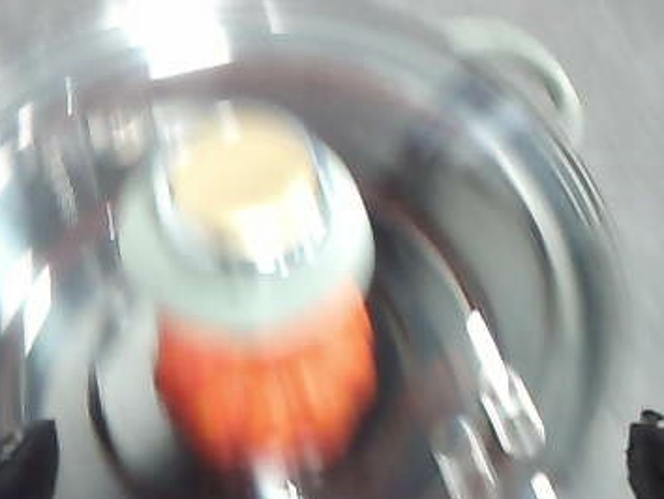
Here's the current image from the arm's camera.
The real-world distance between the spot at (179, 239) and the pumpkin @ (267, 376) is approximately 2.3 inches.
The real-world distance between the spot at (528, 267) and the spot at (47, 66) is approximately 7.3 inches.
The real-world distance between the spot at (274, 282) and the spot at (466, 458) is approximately 3.7 inches.
